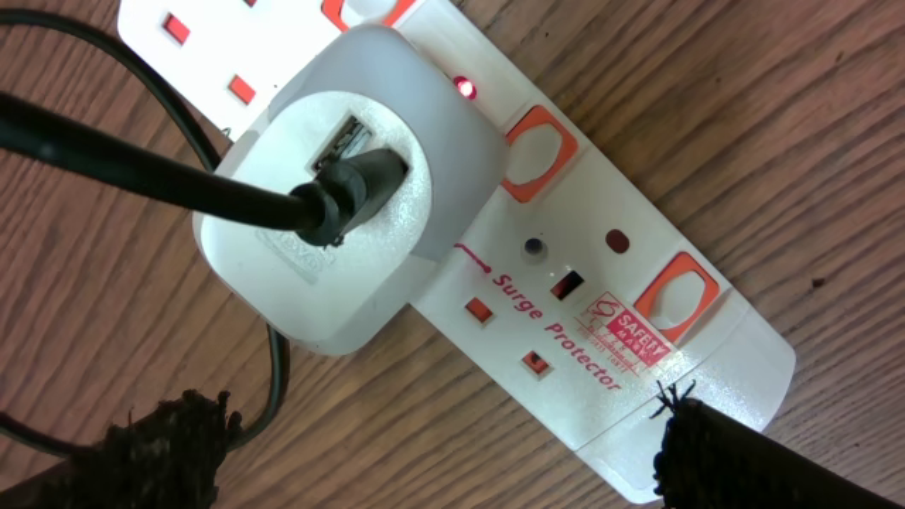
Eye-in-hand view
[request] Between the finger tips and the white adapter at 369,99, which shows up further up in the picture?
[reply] The white adapter at 369,99 is further up in the picture.
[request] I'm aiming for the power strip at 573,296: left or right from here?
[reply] That's right.
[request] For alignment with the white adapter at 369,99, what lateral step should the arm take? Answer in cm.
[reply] 1.4 cm to the left to line up with the white adapter at 369,99.
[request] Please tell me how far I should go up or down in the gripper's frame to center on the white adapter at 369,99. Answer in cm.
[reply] The up/down offset of the white adapter at 369,99 from the tool axis, in the tool frame, is 6.2 cm up.
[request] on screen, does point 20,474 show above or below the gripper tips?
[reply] Point 20,474 appears below the gripper tips in the camera image.
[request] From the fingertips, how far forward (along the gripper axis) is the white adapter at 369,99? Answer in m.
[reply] That'd be 0.015 m.
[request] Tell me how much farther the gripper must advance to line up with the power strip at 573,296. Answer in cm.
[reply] About 3.4 cm.
